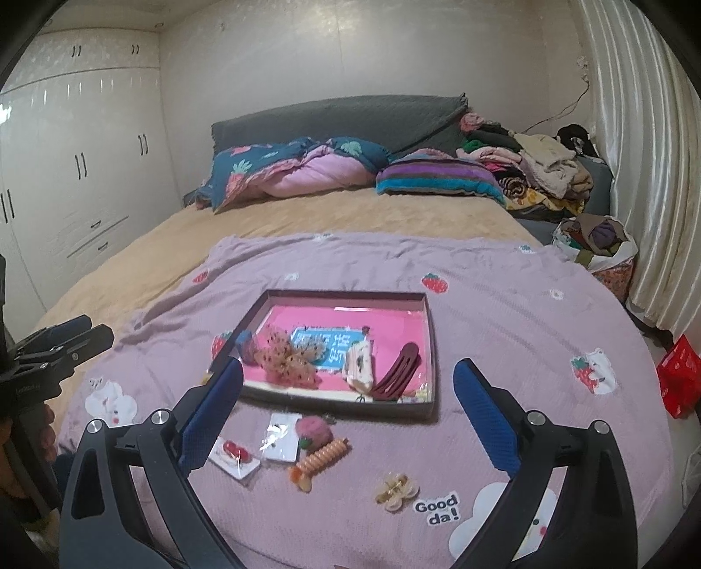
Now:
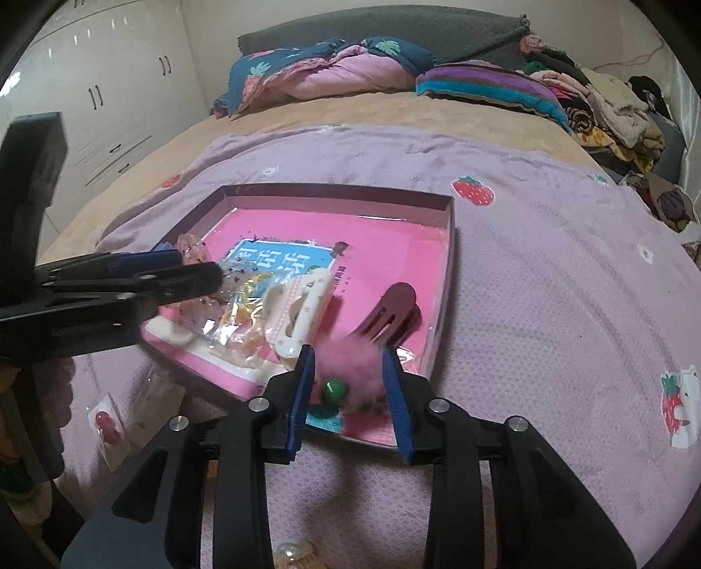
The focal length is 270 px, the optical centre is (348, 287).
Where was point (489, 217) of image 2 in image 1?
[446, 299]
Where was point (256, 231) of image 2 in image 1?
[304, 322]
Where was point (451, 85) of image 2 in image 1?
[406, 182]
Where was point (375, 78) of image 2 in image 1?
[341, 178]
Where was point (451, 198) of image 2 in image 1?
[424, 294]
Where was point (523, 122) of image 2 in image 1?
[465, 208]
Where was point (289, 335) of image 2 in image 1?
[363, 373]
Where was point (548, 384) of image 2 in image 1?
[492, 376]
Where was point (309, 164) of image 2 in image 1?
[321, 271]
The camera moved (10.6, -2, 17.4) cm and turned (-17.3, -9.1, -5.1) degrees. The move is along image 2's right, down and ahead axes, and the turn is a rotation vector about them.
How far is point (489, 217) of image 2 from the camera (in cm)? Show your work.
Same point in image 1: (446, 299)
Lens distortion: too large to triangulate
Depth by eye ≈ 26.0 cm
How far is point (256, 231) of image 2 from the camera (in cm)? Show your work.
Same point in image 1: (304, 322)
Lens distortion: small
Without the rotation = (304, 322) rotated by (17.3, 9.1, 5.1) degrees = (348, 238)
Parallax in x = 348 - 256 = 92 px
Pixels from centre = 348 - 348 = 0 px
Depth = (focal length · move right - pixels from centre · move ahead) / parallax = (270 · 10.6 - 0 · 17.4) / 92 = (2862 - 0) / 92 = 2862 / 92 = 31.1 cm
